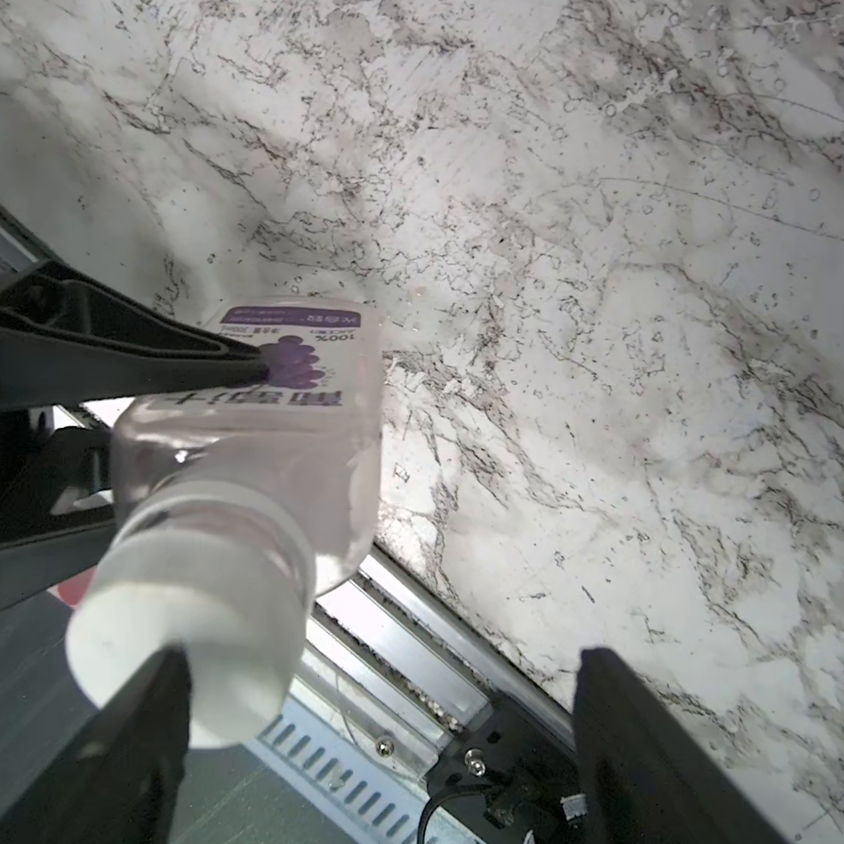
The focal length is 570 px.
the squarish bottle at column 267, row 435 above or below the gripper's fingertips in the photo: above
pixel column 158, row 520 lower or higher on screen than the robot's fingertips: higher
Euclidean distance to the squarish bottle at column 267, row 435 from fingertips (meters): 0.078
